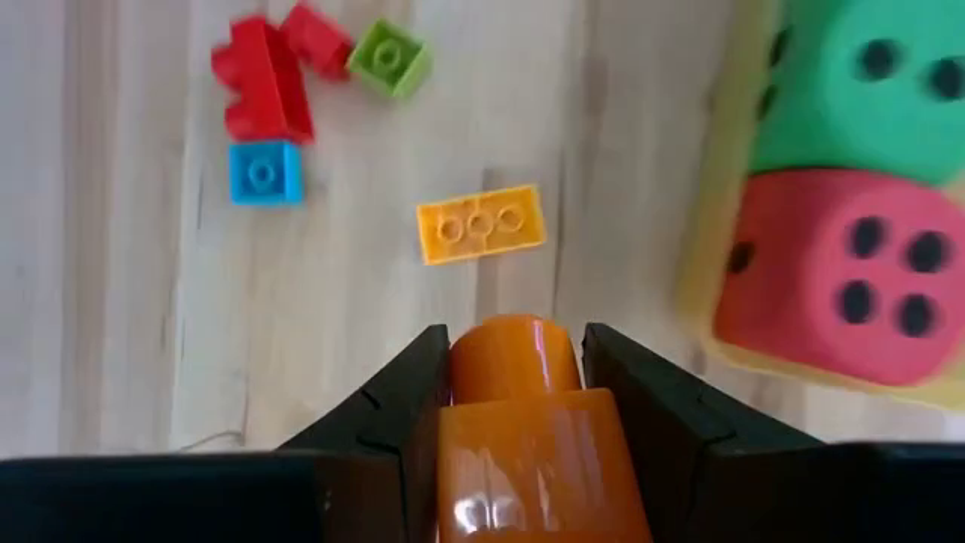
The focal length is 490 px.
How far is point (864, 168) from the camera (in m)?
0.190
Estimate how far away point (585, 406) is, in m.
0.077
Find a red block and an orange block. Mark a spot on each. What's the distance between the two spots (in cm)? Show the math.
Red block: at (842, 299), depth ≈ 18.4 cm
Orange block: at (487, 223), depth ≈ 25.9 cm
Difference in the image plane ≈ 13.7 cm
Depth difference = 25.9 - 18.4 = 7.5 cm
Distance = √(difference in the image plane² + depth difference²) = √(13.7² + 7.5²) = 15.6 cm
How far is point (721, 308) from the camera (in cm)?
21.8
